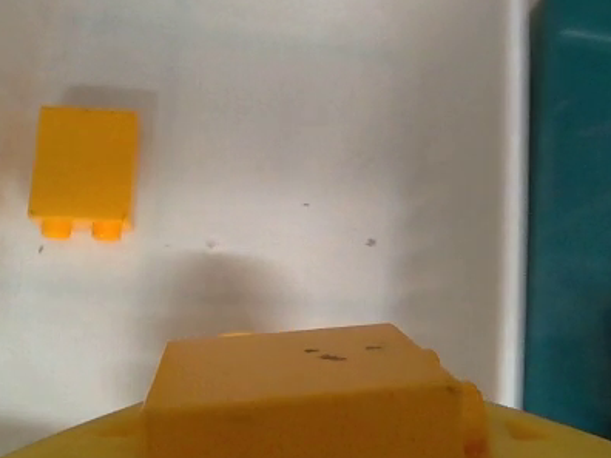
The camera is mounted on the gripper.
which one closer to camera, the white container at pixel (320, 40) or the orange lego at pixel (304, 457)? Should be the orange lego.
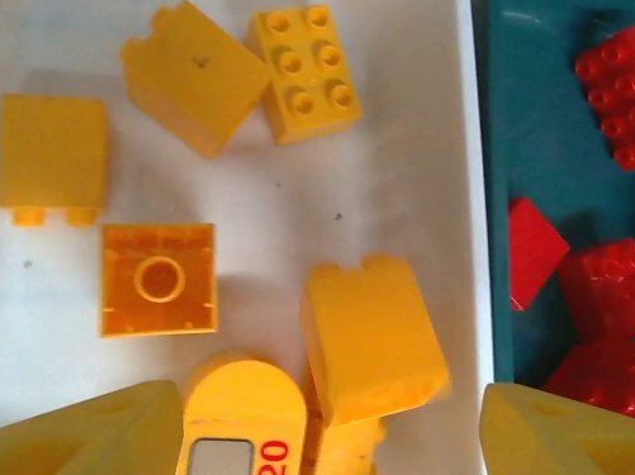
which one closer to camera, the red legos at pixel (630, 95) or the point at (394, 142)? Should be the point at (394, 142).
